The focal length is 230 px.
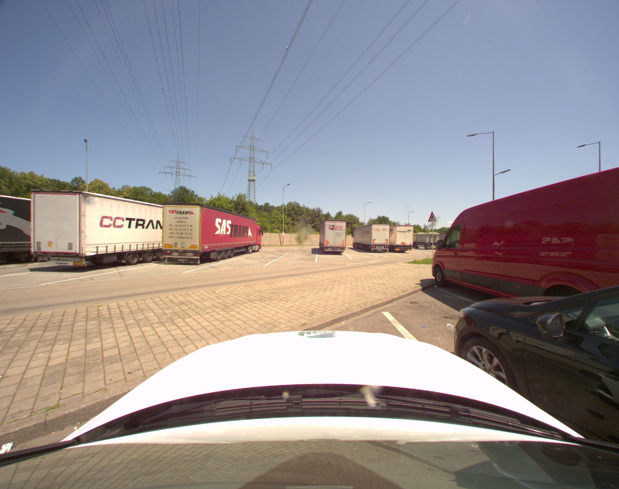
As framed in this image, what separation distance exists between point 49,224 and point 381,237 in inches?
1194

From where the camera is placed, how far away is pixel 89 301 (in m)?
6.01

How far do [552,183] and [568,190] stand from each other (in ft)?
1.14

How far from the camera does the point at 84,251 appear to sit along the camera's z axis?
11.6 m

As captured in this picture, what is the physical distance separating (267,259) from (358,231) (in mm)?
25051

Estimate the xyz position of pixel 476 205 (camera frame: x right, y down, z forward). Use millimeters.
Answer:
(4322, -998, 6156)

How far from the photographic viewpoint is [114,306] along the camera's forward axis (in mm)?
5083

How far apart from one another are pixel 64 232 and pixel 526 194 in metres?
17.9

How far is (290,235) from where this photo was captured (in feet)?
167

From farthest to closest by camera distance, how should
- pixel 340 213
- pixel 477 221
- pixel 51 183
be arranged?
pixel 51 183 > pixel 340 213 > pixel 477 221

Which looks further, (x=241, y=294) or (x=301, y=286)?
(x=301, y=286)

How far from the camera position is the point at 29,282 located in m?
9.40

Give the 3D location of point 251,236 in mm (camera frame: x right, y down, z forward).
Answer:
(-7082, -776, 26335)

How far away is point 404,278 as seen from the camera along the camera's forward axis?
9.27 meters

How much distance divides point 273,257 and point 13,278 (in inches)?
605

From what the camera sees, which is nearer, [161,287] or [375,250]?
[161,287]

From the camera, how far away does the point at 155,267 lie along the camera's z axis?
560 inches

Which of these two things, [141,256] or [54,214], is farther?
[141,256]

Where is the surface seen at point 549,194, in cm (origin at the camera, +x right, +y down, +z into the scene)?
(411, -83, 405)

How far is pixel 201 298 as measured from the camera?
5.74m

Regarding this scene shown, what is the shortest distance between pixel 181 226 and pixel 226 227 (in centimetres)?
447

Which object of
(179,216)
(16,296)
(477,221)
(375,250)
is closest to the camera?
(477,221)

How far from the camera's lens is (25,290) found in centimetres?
773
